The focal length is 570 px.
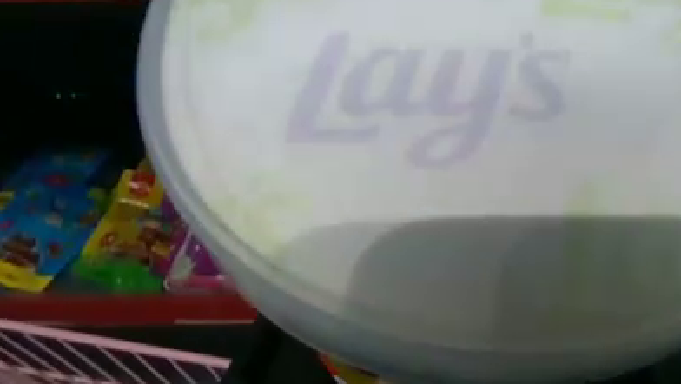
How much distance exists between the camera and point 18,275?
2.258 ft

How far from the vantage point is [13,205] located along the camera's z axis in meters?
0.750

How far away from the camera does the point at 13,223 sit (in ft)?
2.397

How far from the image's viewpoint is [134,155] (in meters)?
0.824

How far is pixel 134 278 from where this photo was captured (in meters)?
0.681

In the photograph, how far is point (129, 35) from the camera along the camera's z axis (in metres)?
0.769

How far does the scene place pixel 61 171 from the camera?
80.4 centimetres

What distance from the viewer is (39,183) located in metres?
0.785

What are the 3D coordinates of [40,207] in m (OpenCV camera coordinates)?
(-0.360, 0.021, 0.753)

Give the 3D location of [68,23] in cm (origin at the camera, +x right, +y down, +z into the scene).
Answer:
(-32.4, -20.3, 76.4)

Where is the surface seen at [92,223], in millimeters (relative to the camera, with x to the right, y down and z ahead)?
(-293, 39, 735)

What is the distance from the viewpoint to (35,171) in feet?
2.637
